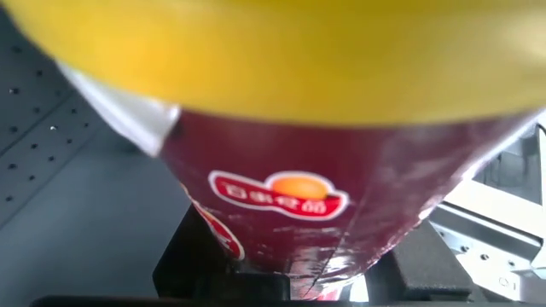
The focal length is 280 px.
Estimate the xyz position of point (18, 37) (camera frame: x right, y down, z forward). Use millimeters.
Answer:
(-207, -99, 227)

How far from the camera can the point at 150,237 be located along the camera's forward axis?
0.254 meters

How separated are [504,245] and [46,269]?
58.1 cm

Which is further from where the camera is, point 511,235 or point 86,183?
point 511,235

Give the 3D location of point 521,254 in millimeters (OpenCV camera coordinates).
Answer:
(374, 143, 411)

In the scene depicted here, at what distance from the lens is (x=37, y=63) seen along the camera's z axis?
0.247 meters

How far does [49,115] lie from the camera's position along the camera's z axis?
27.1 cm

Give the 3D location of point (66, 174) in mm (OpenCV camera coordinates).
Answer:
(-211, 16, 285)

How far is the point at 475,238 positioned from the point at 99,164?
21.19 inches

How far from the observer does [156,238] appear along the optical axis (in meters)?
0.254

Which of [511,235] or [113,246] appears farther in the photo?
[511,235]

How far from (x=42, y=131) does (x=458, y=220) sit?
567mm

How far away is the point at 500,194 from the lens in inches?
17.49

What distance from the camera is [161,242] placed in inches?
9.94

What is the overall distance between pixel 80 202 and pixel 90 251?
0.172ft

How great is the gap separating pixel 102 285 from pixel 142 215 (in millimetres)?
64

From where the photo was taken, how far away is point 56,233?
0.254 meters

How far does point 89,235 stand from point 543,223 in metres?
0.592

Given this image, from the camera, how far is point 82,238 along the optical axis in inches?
9.92

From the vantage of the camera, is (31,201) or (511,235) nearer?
(31,201)

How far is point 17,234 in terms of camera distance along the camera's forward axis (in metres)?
0.252
